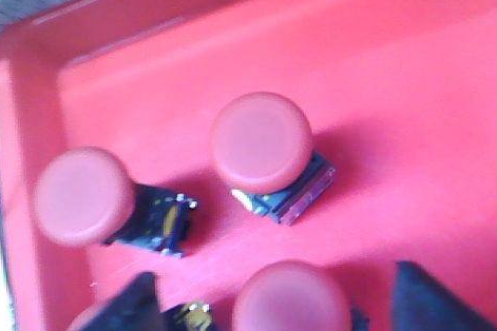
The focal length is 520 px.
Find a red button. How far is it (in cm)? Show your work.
Location: (262, 135)
Opposite edges: (211, 143), (312, 143)
Apparent size = 312 - 211 = 101 px
Real size ≈ 3.7 cm
Depth = focal length · real size / apparent size = 520 · 3.7 / 101 = 19.0 cm
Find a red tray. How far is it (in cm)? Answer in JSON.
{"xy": [442, 55], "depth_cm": 26.2}
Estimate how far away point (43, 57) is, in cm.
29.2
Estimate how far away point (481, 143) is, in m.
0.247
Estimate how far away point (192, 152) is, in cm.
27.5
